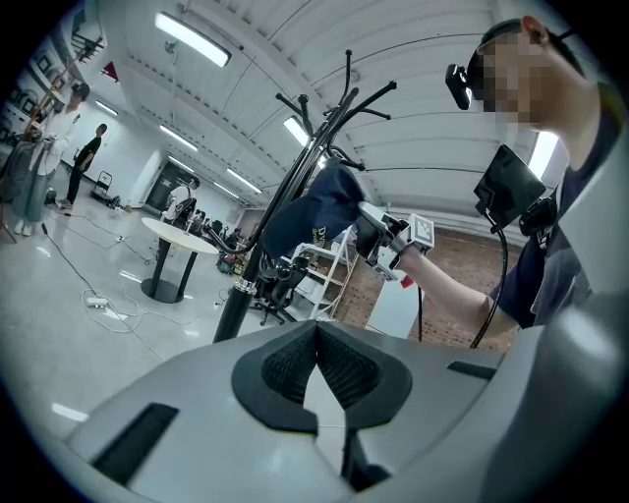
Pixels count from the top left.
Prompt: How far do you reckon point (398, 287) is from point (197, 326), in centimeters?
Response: ~235.4 centimeters

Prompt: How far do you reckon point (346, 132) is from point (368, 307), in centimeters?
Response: ~276.0 centimeters

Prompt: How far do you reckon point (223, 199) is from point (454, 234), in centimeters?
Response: ~668.0 centimeters

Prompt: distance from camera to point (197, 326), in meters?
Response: ~1.205 meters

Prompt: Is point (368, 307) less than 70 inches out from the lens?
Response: no

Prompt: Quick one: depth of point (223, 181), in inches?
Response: ~183.3 inches

